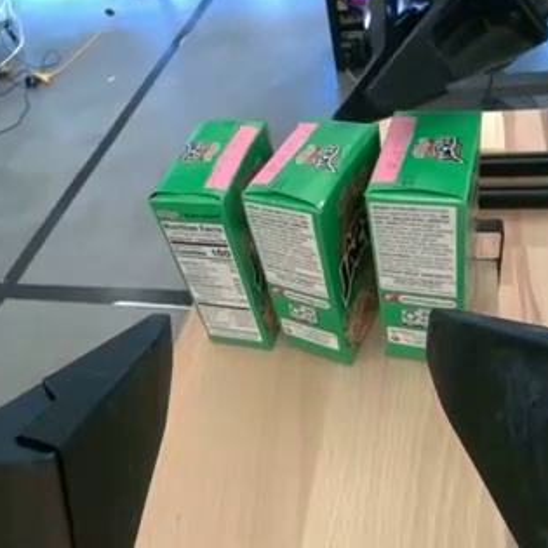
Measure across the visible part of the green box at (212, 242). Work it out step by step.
True size ~ 13.3 cm
Edge pixels: (209, 122), (216, 340)
Size in pixels = sqrt((216 - 209)**2 + (340 - 122)**2) = 218 px
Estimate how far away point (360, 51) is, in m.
2.65
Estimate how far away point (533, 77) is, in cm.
190.7
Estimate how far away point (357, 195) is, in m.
0.28
